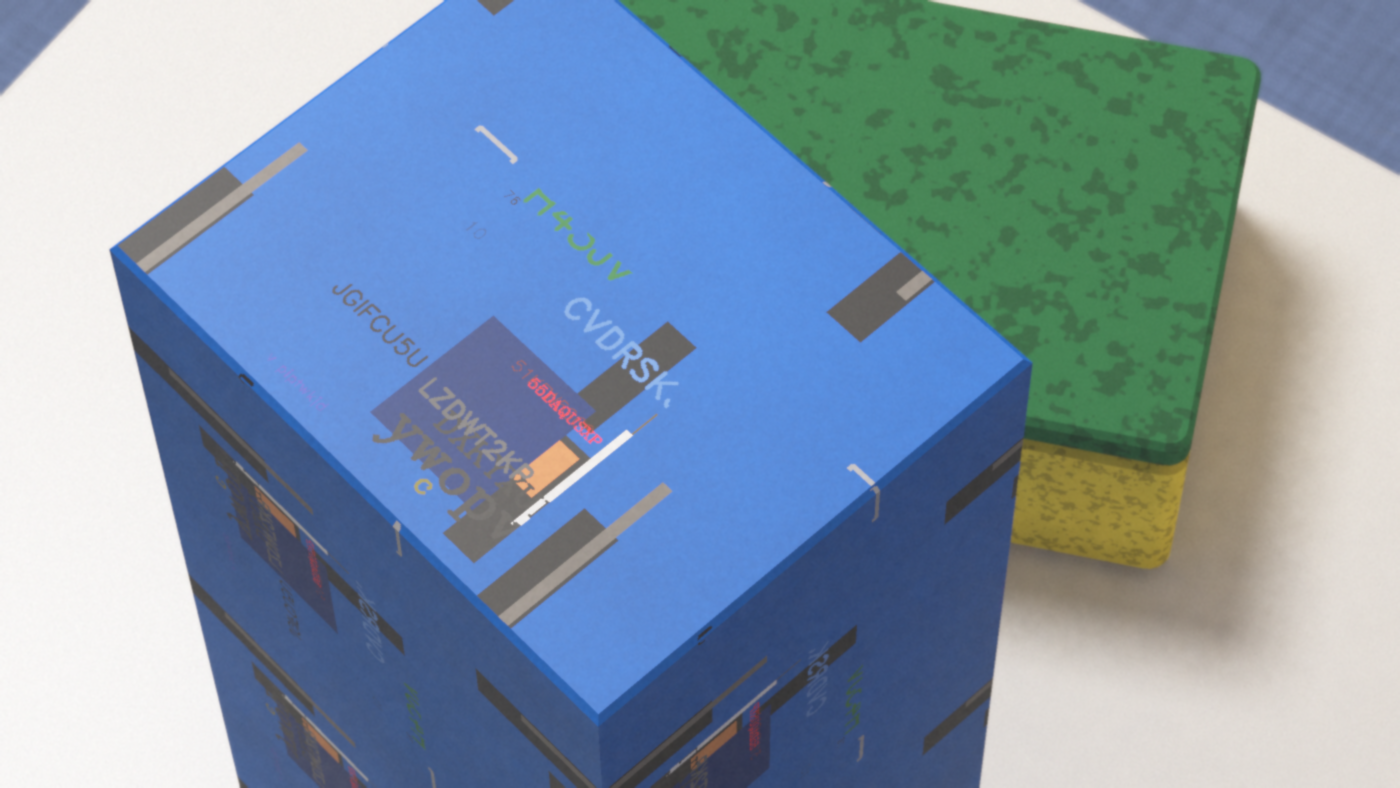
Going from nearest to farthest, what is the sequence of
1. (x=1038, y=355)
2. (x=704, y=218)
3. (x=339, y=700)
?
1. (x=704, y=218)
2. (x=339, y=700)
3. (x=1038, y=355)

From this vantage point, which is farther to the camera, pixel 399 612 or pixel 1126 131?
pixel 1126 131

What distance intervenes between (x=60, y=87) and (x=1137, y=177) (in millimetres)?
184

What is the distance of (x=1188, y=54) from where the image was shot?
63.7 cm

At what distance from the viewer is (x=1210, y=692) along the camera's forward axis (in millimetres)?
625

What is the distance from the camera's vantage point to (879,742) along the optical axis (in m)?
0.51

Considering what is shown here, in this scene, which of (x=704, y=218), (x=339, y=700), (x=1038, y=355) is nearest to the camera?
(x=704, y=218)

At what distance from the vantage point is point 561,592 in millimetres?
444

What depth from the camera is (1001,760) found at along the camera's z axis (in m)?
0.62

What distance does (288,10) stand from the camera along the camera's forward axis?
0.69m

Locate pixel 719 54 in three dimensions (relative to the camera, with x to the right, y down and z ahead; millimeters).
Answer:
(3, -53, 638)

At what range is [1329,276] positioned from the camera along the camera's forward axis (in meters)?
0.66

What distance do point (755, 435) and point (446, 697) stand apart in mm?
52

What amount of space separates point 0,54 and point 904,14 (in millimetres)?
1167

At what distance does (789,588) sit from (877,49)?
0.20 metres

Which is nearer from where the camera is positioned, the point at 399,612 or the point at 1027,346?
the point at 399,612

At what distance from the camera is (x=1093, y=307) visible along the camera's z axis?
0.61 meters

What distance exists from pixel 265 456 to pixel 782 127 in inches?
7.00

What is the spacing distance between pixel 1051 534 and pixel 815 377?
7.07 inches

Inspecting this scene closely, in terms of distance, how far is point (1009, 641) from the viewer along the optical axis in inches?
24.80

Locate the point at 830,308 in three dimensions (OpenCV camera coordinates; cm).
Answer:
(1.5, -1.0, 46.3)

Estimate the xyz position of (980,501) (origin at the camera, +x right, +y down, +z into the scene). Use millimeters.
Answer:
(33, 13, 478)
